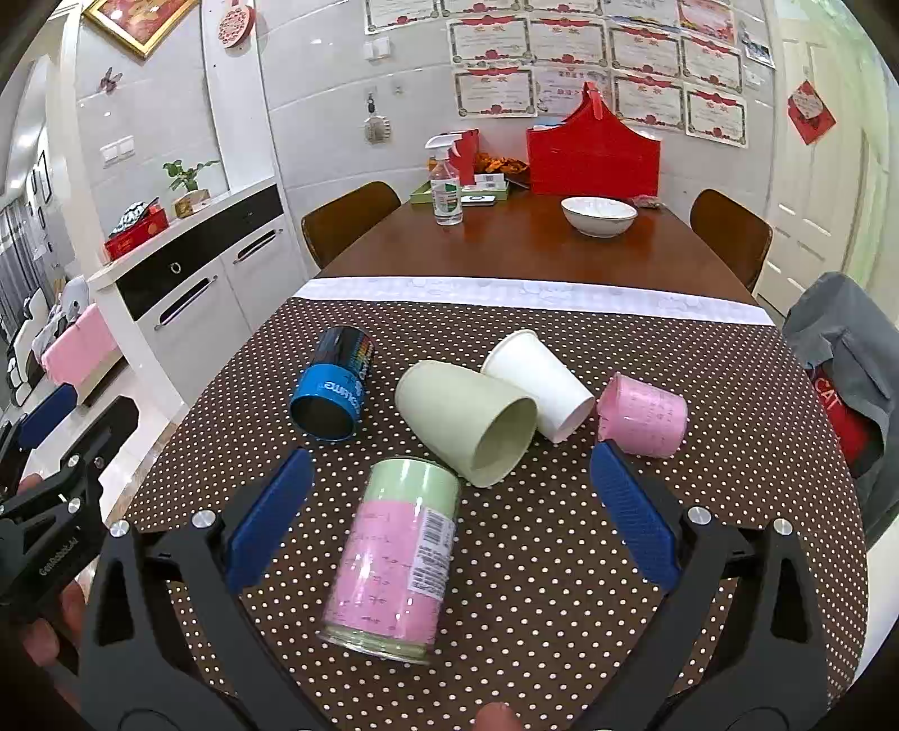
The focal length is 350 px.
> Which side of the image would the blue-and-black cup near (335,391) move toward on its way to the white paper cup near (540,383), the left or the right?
right
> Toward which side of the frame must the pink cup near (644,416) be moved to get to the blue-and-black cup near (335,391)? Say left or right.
left
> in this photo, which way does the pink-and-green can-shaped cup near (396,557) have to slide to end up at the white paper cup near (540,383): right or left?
right
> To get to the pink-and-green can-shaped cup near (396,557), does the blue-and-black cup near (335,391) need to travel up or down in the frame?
down
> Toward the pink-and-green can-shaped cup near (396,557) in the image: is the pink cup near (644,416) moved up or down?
down
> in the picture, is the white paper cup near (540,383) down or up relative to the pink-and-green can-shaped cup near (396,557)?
up
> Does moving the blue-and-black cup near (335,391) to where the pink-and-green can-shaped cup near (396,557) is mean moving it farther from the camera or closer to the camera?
closer
